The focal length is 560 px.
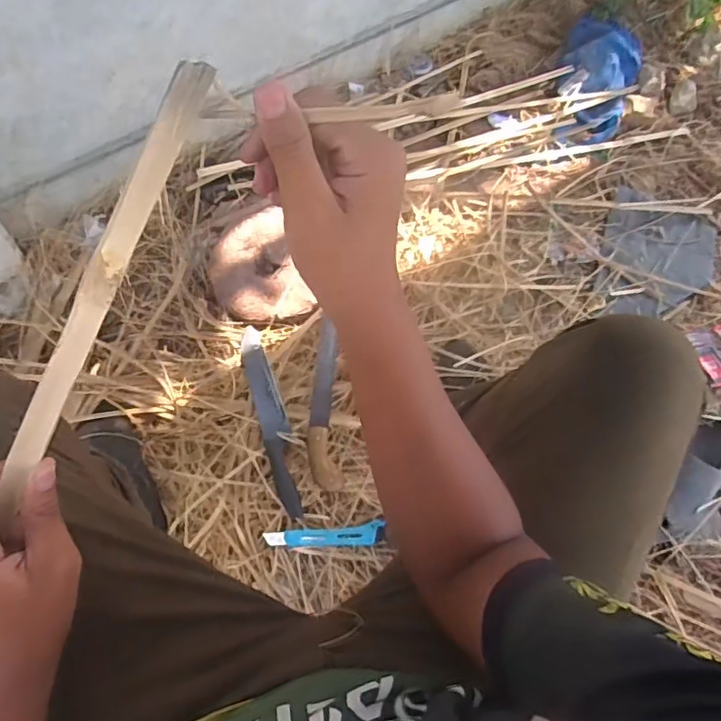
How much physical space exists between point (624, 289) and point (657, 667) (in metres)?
0.897

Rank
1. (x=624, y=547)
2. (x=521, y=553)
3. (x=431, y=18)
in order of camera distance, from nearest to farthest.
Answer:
(x=521, y=553) → (x=624, y=547) → (x=431, y=18)

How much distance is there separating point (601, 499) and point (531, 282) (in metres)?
0.651

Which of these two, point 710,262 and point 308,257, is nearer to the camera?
point 308,257

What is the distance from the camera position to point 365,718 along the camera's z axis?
0.320m

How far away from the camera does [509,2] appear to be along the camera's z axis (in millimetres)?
1332

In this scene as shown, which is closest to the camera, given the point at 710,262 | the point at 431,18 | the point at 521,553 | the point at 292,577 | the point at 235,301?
the point at 521,553

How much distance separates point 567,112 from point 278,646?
1.234m

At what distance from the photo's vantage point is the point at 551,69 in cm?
126.9

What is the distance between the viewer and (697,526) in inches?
32.06

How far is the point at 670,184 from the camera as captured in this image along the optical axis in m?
1.140

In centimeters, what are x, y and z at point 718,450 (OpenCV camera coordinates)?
(54.3, 13.5, 87.8)

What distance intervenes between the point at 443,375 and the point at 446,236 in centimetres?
32.5

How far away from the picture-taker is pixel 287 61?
1058 millimetres

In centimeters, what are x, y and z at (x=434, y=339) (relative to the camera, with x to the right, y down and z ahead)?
(13.0, -3.8, 99.4)

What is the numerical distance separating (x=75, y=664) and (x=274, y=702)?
0.132 m

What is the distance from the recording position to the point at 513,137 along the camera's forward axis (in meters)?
1.197

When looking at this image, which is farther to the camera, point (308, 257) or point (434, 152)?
point (434, 152)

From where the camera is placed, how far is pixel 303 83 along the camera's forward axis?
3.612ft

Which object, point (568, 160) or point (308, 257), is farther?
point (568, 160)

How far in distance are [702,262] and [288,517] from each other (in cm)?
89.6

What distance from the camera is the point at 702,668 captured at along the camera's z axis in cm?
24.9

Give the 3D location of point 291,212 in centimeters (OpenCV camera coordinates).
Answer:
(-3.5, -7.5, 27.9)
